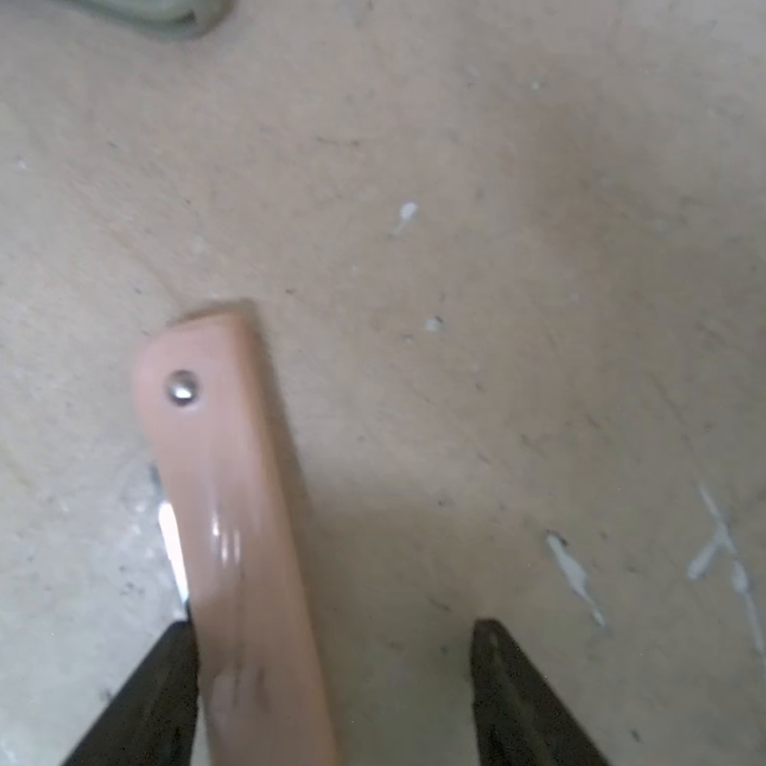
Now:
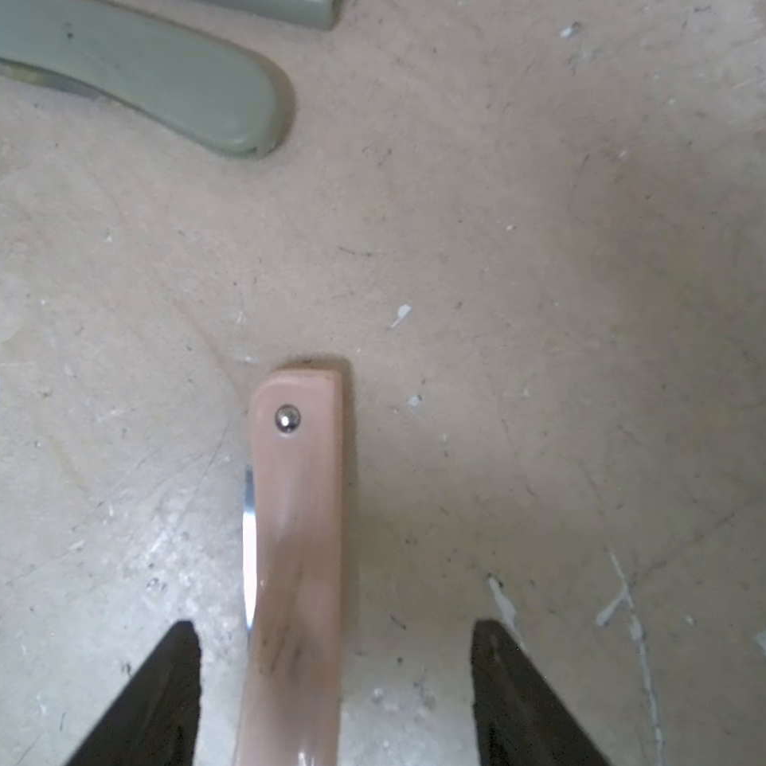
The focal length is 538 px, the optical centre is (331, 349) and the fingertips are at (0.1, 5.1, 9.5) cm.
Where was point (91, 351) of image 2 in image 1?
[16, 310]
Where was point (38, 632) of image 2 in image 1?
out of view
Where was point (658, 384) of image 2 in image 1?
[747, 265]
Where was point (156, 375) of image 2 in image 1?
[101, 331]
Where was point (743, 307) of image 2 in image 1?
out of view
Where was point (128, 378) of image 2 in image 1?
[66, 339]
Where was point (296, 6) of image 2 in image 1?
out of view
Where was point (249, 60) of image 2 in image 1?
out of view
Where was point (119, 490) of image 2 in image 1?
[71, 480]
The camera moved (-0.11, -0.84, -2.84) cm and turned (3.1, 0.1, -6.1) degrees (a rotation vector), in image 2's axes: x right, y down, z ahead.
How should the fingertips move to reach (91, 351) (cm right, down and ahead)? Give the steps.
Same point in image 1: (16, 310)
Lens distortion: small
Corrected for the turn = (16, 310) rotated by (-3.1, -0.1, 6.1) degrees = (20, 306)
Parallax in x = 20 − 91 = -71 px
Pixels from centre = 20 − 331 = -311 px
Depth = (focal length × move right − pixels from centre × move ahead) ÷ parallax = (538 × (-0.11) − (-311) × (-2.84)) ÷ (-71) = (-59.18 − 883.24) ÷ (-71) = -942.42 ÷ (-71) = 13.3 cm
Right of the camera = (x − centre x) × depth ÷ focal length = (91 − 331) × 13.3 ÷ 538 = -5.9 cm
Down from the camera = (y − centre y) × depth ÷ focal length = (351 − 349) × 13.3 ÷ 538 = 0.0 cm
Offset = (right, down, depth) − fingertips = (-5.9, 0.0, 13.3) − (0.1, 5.1, 9.5) = (-6.0, -5.1, 3.8) cm
Would the fingertips close on that exact spot? no
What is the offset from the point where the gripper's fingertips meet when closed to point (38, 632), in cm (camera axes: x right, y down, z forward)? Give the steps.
Same point in image 1: out of view, so can't triangulate
Depth ≈ 12.9 cm
Right of the camera ≈ -7.0 cm
Down from the camera ≈ 6.3 cm
Offset = (right, down, depth) − fingertips = (-7.0, 6.3, 12.9) − (0.1, 5.1, 9.5) = (-7.1, 1.2, 3.4) cm
Would the fingertips close on that exact spot? no
